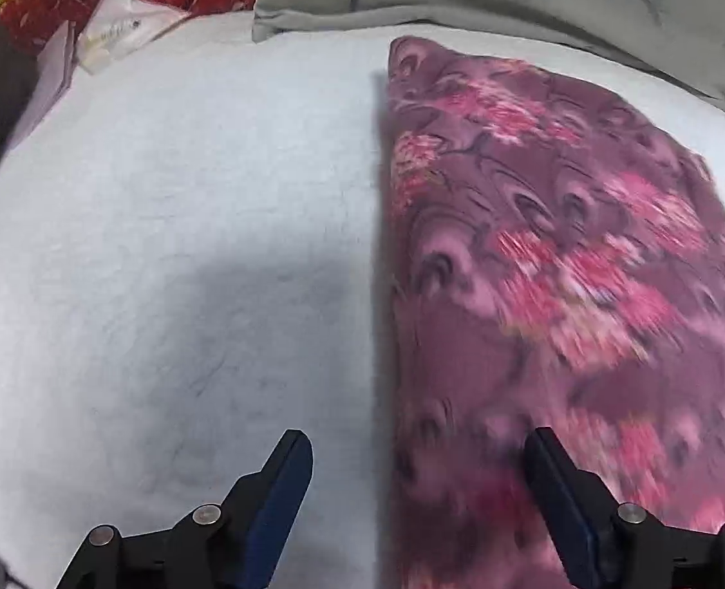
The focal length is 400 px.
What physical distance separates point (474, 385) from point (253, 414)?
0.095 meters

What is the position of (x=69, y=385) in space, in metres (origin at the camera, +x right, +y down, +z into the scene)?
(-0.164, 0.045, 0.173)

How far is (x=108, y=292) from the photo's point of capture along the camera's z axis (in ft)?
0.645

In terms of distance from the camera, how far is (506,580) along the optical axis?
9.4 cm

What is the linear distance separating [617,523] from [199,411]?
16.5 centimetres

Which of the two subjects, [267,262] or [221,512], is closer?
[221,512]

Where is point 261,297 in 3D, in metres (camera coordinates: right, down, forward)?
(-0.049, 0.001, 0.190)

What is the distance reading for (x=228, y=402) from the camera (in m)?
0.166

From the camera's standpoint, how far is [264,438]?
6.24 inches

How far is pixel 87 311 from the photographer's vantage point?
191mm

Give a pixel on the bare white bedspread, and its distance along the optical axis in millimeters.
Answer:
[154, 279], 199 millimeters

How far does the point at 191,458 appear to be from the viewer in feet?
0.513

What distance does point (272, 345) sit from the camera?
0.178 m

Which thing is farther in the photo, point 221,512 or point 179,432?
point 179,432

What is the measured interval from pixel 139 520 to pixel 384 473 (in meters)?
0.123

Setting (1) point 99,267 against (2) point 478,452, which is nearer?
(2) point 478,452

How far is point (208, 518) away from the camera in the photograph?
0.239 ft

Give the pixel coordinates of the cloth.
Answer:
(572, 292)

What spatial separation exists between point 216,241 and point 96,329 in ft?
0.280
